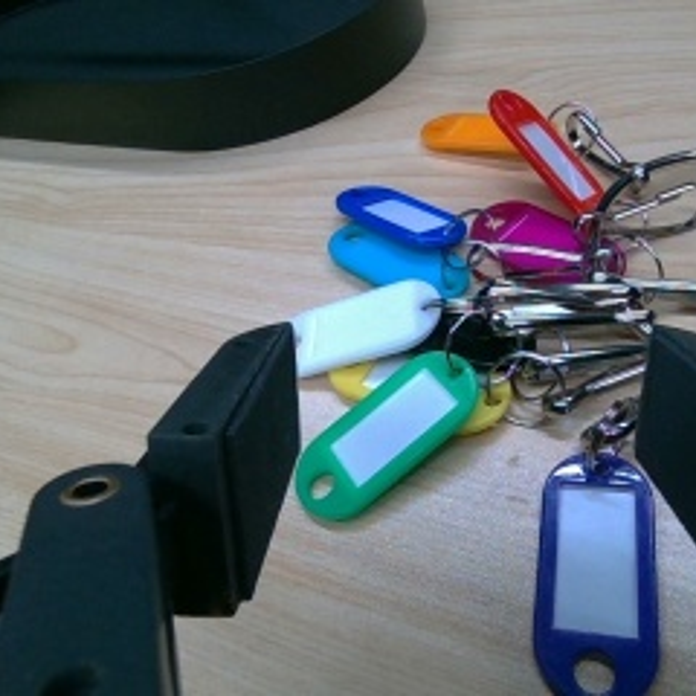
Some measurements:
* **closer one (the green tag at (410,413), the blue tag at (595,613)):** blue tag
* **the green tag at (410,413) real-world length (cm):** 4.7
